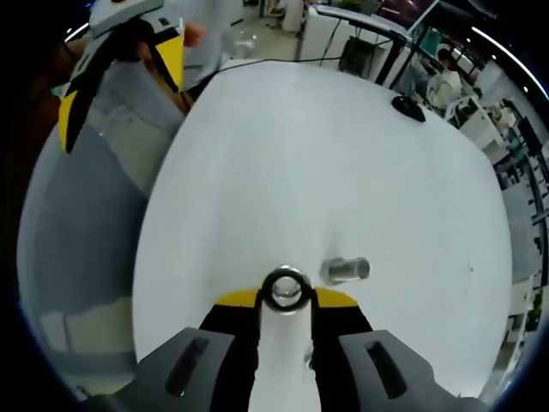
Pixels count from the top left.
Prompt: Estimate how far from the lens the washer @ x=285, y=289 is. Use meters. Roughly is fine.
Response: 0.18 meters

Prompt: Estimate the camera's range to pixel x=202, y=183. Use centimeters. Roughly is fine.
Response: 21 centimeters

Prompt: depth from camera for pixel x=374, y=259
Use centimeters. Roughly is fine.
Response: 20 centimeters

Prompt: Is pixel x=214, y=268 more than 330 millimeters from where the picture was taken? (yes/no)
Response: no

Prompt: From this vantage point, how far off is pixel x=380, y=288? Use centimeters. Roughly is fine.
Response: 19 centimeters

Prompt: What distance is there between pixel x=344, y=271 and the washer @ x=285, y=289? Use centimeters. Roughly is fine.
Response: 7 centimeters

